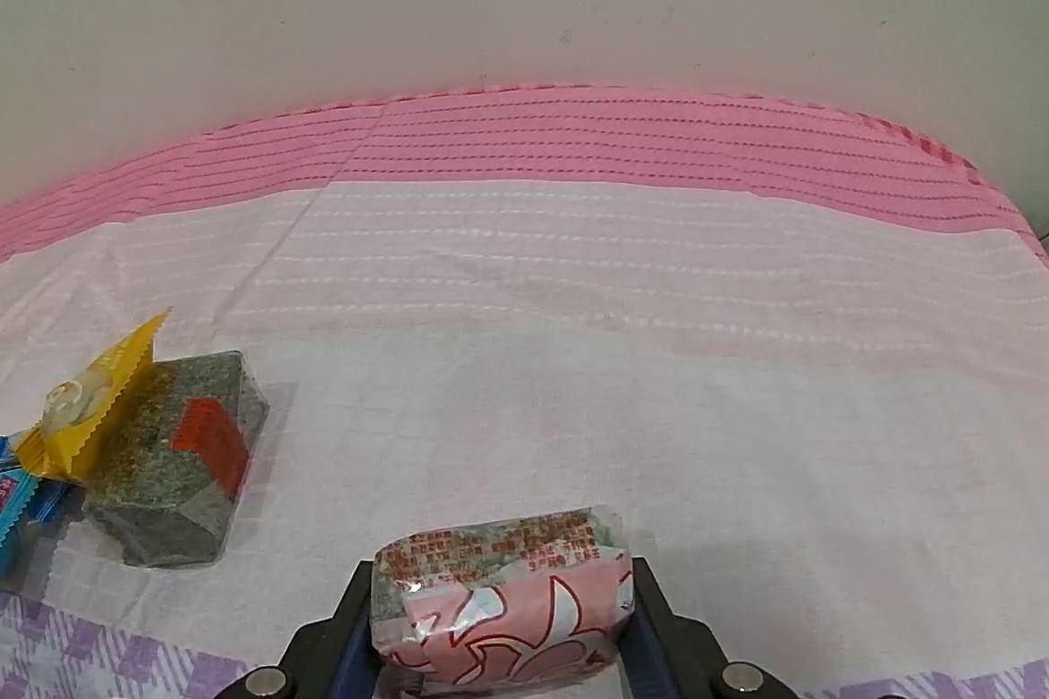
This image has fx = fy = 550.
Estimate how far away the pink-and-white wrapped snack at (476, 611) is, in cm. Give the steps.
Actual span ≈ 4.9 cm
Edge pixels: (370, 627), (634, 589)
Apparent span = sqrt((634 - 370)^2 + (627 - 589)^2) = 267 px
Depth = focal length * actual span / apparent span = 550 * 4.9 / 267 = 10.1 cm
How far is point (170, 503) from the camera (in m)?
0.115
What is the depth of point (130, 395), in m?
0.134
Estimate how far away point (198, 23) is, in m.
0.295
